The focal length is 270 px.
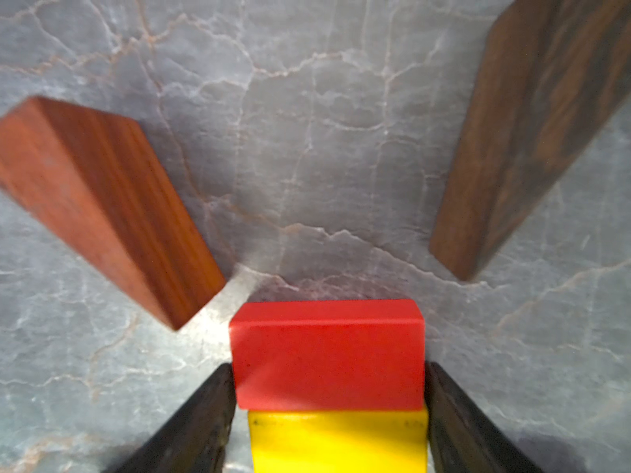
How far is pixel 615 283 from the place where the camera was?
0.08m

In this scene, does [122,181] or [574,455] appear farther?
[574,455]

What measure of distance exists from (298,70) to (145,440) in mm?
144

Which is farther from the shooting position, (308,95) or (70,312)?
(70,312)

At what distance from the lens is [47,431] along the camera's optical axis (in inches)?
4.54

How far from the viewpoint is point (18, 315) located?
10.5cm

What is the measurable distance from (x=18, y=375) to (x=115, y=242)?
0.10m

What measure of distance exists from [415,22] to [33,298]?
0.519ft

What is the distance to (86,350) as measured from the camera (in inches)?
4.16

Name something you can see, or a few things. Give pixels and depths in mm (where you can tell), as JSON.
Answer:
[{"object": "reddish wedge", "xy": [97, 204], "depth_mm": 65}, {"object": "red brick", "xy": [326, 352], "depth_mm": 81}, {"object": "dark wedge", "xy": [547, 135]}, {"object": "yellow brick", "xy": [338, 442], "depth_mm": 85}]

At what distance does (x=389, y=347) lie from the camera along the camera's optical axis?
79 millimetres

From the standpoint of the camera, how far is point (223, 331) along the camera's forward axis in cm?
9.9

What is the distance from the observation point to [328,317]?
0.08m

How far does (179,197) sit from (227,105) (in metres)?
0.03

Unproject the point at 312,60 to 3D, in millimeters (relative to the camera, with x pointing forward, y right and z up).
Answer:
(78, -1, 49)

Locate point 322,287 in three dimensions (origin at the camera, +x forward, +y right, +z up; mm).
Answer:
(92, 2, -16)

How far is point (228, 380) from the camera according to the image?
0.293 feet
